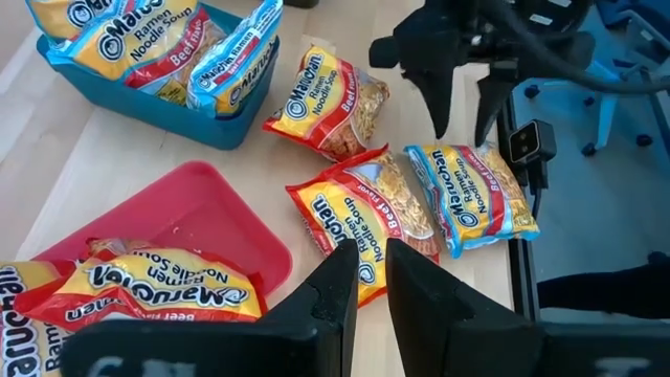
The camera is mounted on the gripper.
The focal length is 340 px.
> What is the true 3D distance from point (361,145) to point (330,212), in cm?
8.8 centimetres
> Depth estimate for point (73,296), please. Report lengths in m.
0.170 metres
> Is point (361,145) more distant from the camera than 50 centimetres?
no
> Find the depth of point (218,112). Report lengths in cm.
30.4 centimetres
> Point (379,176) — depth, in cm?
33.4 centimetres
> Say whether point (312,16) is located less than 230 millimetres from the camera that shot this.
no
